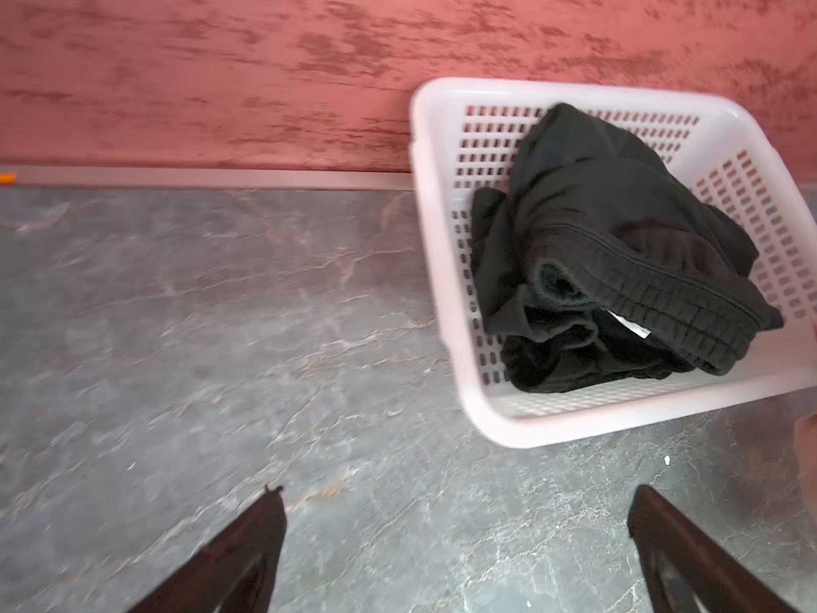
Prompt: Work out how much the end effector should move sideways and vertically to point at the basket @ <432, 258>. In centimetres, please. Digits only. Use signs: + is right and down.
Response: -1.4, -1.4

Prompt: In a straight line, how far is the black shorts @ <610, 242> from the fingertips? In centimetres, please. Digits only.
Response: 23.0

Prompt: By how much should the gripper move forward to bring its tips level with the basket @ <432, 258>? In centimetres, please. Digits only.
Response: 15.3

